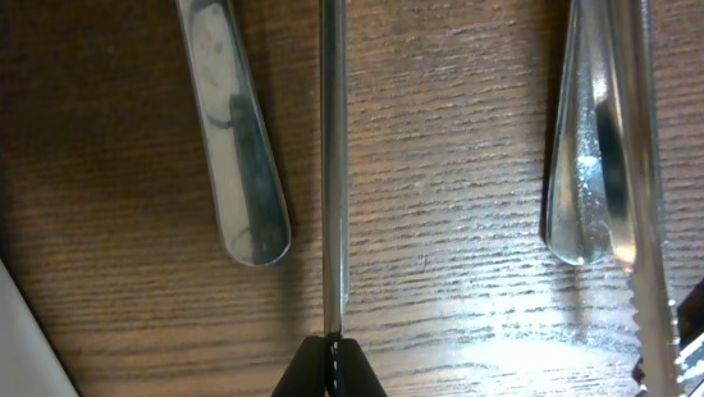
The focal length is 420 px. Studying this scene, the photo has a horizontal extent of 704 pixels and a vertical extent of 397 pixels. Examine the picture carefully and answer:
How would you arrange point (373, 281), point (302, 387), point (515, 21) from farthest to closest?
point (373, 281) > point (515, 21) > point (302, 387)

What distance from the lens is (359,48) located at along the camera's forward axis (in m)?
0.10

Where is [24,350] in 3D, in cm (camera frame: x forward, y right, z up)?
(10.7, -9.0, -4.2)

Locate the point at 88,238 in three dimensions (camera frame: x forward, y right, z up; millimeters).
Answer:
(108, -72, -11)

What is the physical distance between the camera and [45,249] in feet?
0.36

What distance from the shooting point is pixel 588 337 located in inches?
4.92

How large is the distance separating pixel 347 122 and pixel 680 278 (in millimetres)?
102

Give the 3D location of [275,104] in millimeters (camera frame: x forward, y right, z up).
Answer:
(99, -18, 22)

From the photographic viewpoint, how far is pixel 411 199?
10.8 centimetres

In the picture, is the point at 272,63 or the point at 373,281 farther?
the point at 373,281

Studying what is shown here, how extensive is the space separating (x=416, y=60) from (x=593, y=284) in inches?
3.13

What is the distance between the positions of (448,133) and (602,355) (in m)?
0.08

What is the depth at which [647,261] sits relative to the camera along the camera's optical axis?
11.4cm

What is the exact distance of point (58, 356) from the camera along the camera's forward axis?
0.12 meters

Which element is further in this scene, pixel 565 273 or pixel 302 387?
pixel 565 273

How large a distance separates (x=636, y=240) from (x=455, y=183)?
5.1cm

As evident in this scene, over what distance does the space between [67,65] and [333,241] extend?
77 millimetres

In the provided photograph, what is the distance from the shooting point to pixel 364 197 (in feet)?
0.35

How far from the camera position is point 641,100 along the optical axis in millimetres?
100

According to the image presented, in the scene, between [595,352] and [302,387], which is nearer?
[302,387]

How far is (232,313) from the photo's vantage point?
0.12 meters

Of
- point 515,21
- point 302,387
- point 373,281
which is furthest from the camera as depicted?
point 373,281

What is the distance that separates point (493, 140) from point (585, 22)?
0.03m
